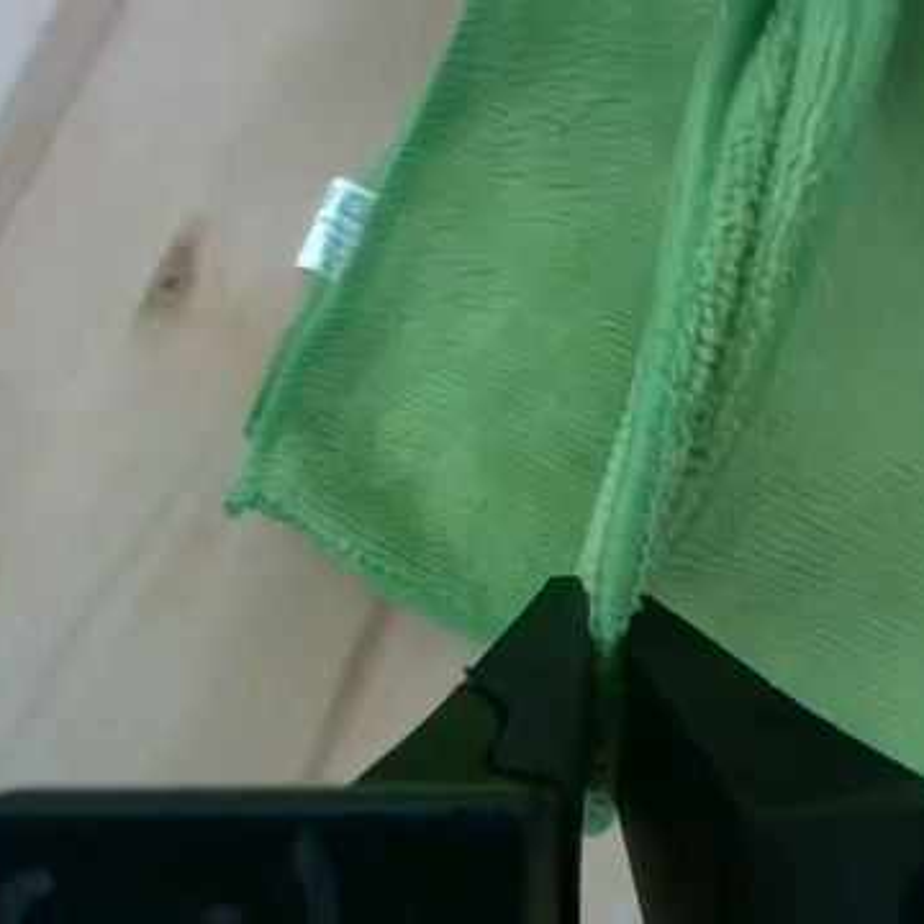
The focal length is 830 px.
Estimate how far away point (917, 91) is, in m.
0.160
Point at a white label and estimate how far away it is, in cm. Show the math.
Pixel: (345, 209)
Opposite edges: (316, 272), (356, 186)
Apparent size = √((356 - 316)² + (272 - 186)²) = 95 px
True size ≈ 2.0 cm
Depth = focal length × true size / apparent size = 830 × 2.0 / 95 = 17.5 cm
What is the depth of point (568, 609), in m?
0.095
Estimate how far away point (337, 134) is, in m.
0.173
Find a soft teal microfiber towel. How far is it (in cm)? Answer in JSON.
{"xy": [812, 337], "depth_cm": 16.5}
